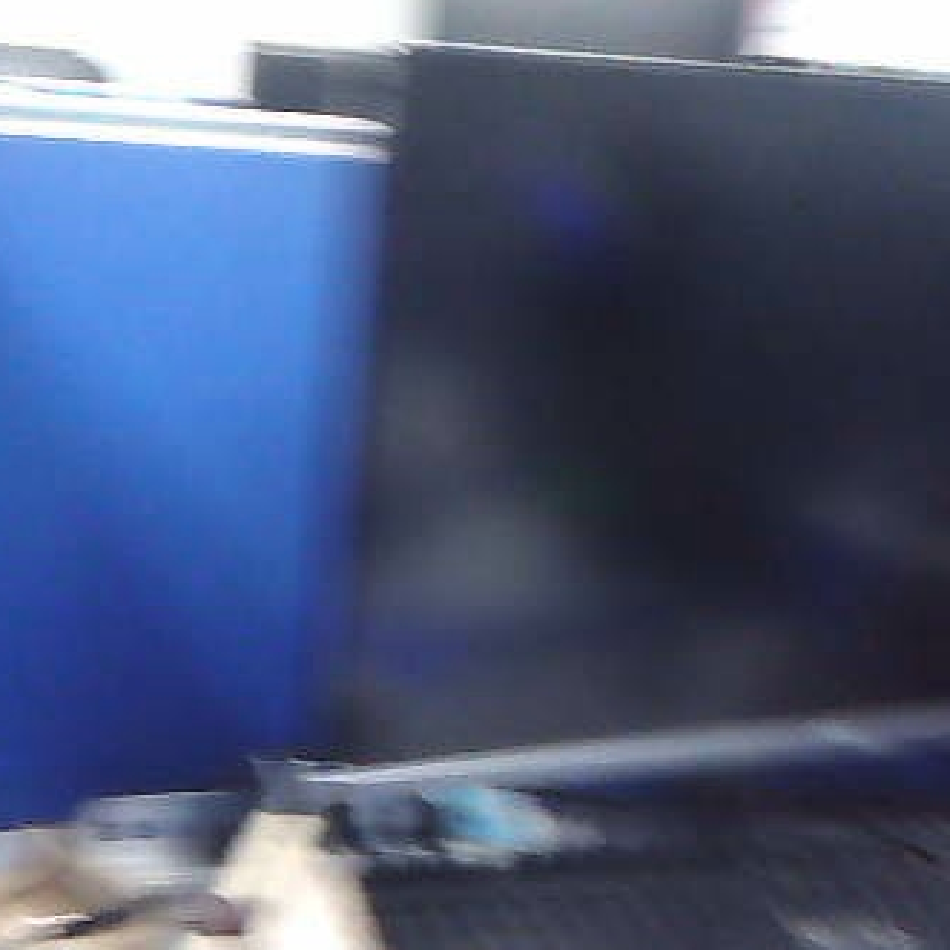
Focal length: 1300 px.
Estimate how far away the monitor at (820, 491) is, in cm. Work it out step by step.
True size: about 35.6 cm
Endpoints: (806, 731), (845, 72)
Apparent size = sqrt((845 - 806)^2 + (731 - 72)^2) = 660 px
Distance from the camera = focal length * true size / apparent size = 1300 * 35.6 / 660 = 70.1 cm
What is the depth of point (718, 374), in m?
0.66
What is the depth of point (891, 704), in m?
0.75
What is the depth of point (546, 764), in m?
0.69
